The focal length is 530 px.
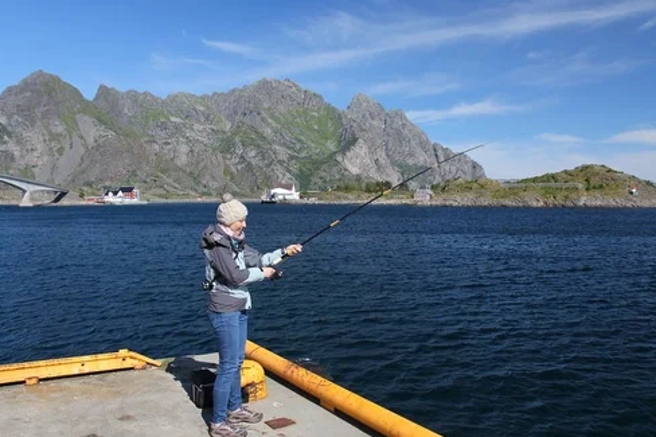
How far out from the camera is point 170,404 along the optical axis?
8.66 metres

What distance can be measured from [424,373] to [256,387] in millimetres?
9768

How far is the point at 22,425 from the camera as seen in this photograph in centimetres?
757

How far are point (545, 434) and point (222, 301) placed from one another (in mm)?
9634

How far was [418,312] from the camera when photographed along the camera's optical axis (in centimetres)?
2629

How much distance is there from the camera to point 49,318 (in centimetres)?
2702

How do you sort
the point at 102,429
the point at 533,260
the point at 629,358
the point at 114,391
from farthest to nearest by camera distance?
1. the point at 533,260
2. the point at 629,358
3. the point at 114,391
4. the point at 102,429

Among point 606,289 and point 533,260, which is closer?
point 606,289

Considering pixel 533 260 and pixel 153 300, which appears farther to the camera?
pixel 533 260

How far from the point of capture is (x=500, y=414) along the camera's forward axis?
46.4 ft

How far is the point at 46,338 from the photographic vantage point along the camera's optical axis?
23333mm

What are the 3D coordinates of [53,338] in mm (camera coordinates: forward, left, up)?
(23274, 12236, -5334)

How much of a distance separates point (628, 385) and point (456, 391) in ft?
18.1

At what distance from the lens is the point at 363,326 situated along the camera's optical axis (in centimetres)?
2367

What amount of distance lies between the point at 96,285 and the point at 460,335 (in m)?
25.7

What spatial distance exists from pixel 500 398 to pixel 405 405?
2853mm

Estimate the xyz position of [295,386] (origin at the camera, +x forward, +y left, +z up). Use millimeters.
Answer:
(9505, 597, -3045)

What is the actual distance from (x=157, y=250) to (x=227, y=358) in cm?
5292

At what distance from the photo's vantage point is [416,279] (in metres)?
36.7

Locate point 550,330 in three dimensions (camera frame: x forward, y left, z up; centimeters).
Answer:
(2296, -967, -486)

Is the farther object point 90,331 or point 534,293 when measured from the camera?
point 534,293

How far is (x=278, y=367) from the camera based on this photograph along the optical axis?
32.6 feet

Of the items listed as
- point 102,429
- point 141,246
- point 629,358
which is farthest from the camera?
point 141,246
